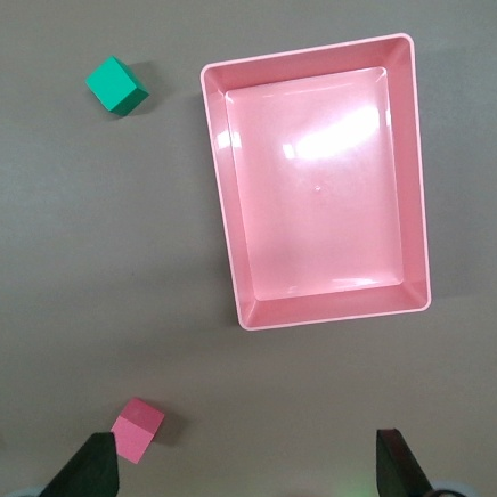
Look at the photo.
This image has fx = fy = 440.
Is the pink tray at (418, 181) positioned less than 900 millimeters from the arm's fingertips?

Yes

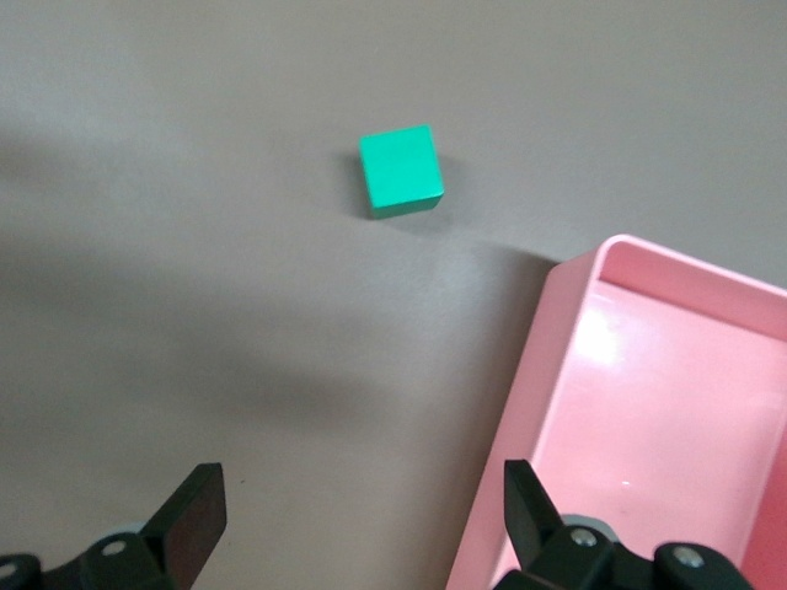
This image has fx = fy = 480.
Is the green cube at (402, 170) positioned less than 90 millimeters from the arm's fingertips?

No

